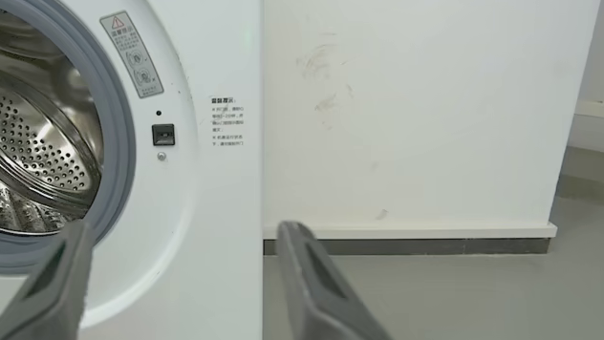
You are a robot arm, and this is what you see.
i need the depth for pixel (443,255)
Roughly 120.8 cm
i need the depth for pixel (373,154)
Roughly 110.9 cm
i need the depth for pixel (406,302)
Roughly 102.4 cm
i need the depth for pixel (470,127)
Roughly 111.6 cm
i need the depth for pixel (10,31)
Roughly 73.9 cm
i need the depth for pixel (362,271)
Roughly 112.2 cm
